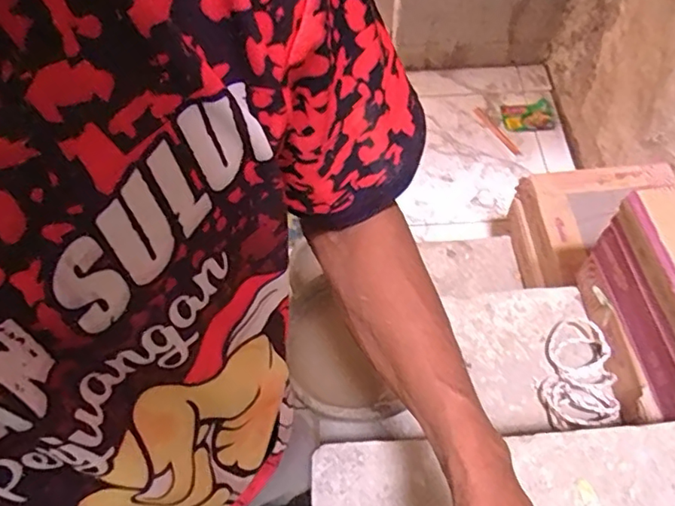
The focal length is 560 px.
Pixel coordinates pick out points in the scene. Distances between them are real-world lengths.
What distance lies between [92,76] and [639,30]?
145.0cm

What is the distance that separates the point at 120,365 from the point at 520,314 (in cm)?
82.4

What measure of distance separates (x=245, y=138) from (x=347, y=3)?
94 millimetres

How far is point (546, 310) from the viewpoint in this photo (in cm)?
97.5

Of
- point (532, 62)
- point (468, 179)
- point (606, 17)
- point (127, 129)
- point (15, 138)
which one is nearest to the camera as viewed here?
point (15, 138)

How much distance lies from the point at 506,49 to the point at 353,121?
1.708 meters

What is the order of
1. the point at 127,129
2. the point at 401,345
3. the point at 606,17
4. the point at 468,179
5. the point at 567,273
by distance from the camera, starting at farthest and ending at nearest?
the point at 468,179 → the point at 606,17 → the point at 567,273 → the point at 401,345 → the point at 127,129

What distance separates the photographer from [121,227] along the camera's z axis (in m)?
0.223

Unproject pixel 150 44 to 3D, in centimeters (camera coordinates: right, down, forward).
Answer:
(-6.9, -7.7, 20.6)

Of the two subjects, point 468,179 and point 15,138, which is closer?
point 15,138

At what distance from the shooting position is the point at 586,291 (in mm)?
974

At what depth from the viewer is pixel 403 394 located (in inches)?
15.40

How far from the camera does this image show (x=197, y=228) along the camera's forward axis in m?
0.252

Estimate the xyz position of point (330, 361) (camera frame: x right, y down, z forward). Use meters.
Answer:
(-0.011, 0.160, 0.820)

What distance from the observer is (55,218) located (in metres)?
0.204

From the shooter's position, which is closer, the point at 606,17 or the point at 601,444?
the point at 601,444

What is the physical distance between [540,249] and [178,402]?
3.405 feet

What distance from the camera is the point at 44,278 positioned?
21.1cm

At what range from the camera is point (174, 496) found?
0.336m

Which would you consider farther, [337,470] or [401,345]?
[337,470]

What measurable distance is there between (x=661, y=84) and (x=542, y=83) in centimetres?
61.8

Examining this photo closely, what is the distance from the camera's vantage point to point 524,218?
4.159 ft

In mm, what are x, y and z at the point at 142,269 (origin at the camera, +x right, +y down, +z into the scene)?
(-84, 7, 239)
